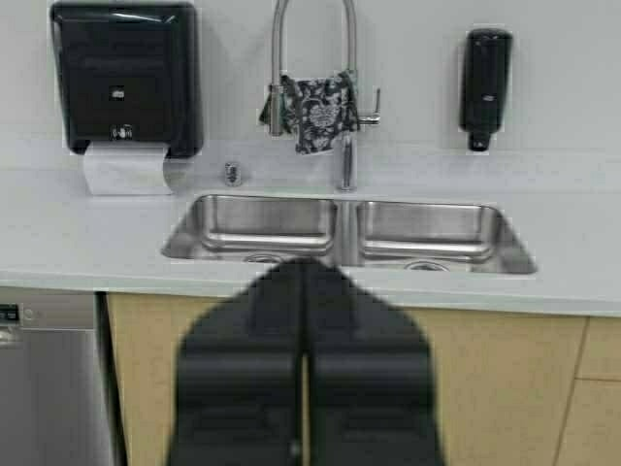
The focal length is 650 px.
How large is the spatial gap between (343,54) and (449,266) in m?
0.537

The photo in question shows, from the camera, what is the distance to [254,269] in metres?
1.136

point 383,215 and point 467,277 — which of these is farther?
point 383,215

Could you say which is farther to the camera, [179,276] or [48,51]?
[48,51]

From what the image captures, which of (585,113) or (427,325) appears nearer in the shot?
(427,325)

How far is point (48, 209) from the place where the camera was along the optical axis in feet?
4.535

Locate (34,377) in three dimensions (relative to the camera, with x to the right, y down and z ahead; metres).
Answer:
(-0.529, 0.236, 1.230)

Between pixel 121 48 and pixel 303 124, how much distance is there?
404 millimetres

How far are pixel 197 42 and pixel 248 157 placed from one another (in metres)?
0.295

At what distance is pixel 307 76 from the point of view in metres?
1.488

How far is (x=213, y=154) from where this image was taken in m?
1.571

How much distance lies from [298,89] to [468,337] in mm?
604

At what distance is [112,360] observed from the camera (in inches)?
48.91

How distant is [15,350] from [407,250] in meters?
0.854

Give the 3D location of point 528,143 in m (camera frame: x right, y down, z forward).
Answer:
(0.510, -0.260, 1.517)

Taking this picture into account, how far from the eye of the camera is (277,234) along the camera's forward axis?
5.014 feet

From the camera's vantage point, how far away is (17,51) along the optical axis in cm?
150.6

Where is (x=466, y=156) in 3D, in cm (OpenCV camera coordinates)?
(36.8, -23.1, 153.7)

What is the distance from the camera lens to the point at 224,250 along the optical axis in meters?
1.517

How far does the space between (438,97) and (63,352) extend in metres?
0.973

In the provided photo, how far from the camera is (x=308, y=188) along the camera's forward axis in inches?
60.96
